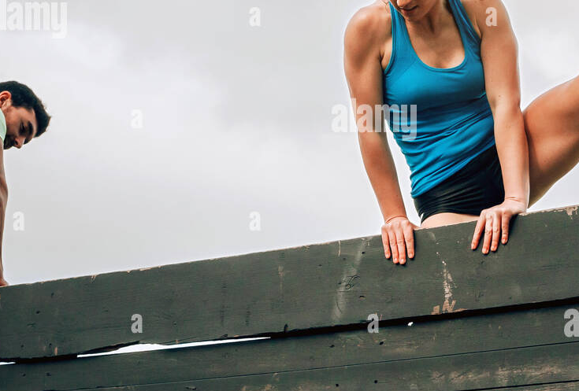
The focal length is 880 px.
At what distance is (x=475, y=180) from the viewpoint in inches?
122

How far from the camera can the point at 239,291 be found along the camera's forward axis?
282 cm

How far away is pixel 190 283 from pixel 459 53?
1.21m

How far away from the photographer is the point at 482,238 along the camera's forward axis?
2.49 m

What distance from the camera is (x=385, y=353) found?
257 centimetres

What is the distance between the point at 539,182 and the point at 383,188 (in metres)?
0.54

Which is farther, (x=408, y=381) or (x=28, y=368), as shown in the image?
(x=28, y=368)

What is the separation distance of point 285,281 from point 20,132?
171cm

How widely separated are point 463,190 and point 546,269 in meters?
0.79

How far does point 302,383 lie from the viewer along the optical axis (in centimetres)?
267

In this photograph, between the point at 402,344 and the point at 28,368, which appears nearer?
the point at 402,344

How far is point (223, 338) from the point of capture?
2.82 m

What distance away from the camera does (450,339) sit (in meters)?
2.48

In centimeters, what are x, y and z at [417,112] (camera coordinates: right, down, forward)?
(46, -30, 314)

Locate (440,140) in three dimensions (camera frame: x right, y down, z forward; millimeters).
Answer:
(550, -200, 3167)

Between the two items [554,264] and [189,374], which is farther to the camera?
[189,374]

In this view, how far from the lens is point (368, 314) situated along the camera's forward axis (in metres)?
2.61

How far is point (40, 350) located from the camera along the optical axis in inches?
125

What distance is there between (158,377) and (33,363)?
560 millimetres

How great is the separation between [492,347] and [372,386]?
38 centimetres

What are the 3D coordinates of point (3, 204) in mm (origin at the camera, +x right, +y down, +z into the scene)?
(-1060, 30, 3406)
